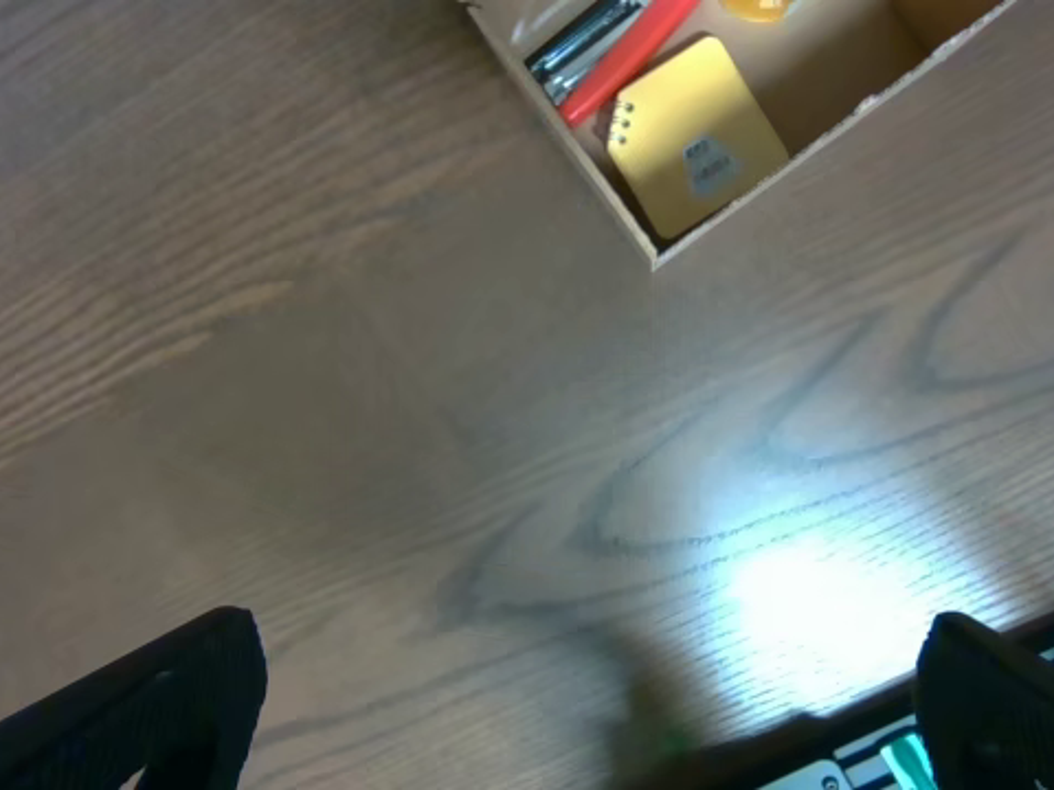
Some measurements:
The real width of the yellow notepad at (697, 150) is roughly 7.7 centimeters.
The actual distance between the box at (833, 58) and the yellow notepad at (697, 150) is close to 8.8 centimeters.
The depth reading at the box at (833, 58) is 37.5 centimeters.
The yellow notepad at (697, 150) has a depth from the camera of 37.5 centimeters.
